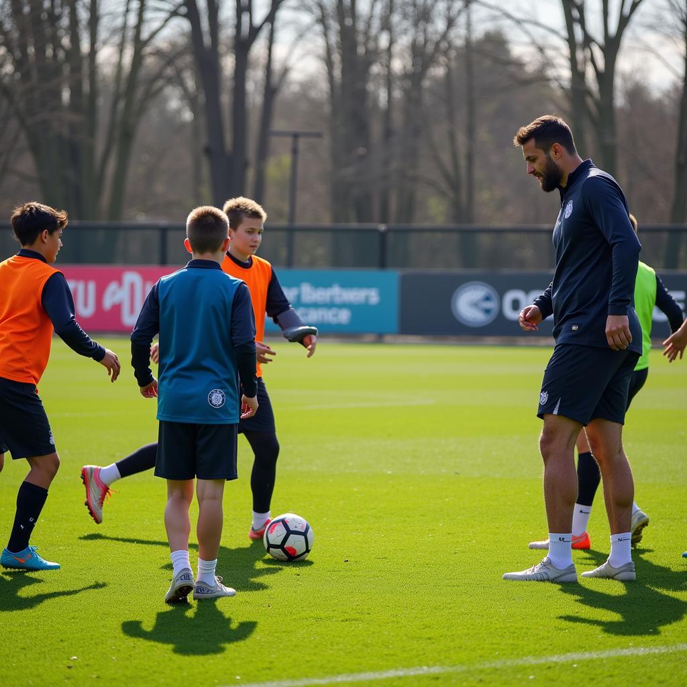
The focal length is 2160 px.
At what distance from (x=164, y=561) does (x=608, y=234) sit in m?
3.13

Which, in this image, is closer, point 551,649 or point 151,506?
point 551,649

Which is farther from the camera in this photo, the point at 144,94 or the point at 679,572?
the point at 144,94

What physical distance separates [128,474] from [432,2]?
6654cm

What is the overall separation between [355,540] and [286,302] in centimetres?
165

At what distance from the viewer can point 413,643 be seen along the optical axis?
871 centimetres

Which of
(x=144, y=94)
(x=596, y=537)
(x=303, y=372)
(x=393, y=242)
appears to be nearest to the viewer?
(x=596, y=537)

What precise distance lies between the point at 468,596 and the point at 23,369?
280 centimetres

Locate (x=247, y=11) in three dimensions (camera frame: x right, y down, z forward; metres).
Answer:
(-3.12, -10.78, 70.00)

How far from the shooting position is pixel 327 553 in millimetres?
12195

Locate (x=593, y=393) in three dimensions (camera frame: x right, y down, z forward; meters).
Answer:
(1.23, 0.25, 10.60)

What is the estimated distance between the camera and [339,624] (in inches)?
365

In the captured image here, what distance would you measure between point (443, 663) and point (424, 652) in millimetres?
273

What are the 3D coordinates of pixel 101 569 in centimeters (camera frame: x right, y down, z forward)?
(-127, 119, 1137)

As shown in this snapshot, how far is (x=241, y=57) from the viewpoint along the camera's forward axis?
69.5 meters

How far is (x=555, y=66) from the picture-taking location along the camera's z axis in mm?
66375

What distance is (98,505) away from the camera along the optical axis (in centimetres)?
1324

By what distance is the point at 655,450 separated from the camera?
66.6ft

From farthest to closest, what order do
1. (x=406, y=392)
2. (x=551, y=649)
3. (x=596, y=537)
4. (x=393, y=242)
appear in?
(x=393, y=242) > (x=406, y=392) > (x=596, y=537) > (x=551, y=649)

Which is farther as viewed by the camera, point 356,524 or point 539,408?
point 356,524

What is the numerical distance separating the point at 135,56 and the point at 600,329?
62389 mm

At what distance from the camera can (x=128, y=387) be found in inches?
1282

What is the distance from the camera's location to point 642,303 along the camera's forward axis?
1303cm
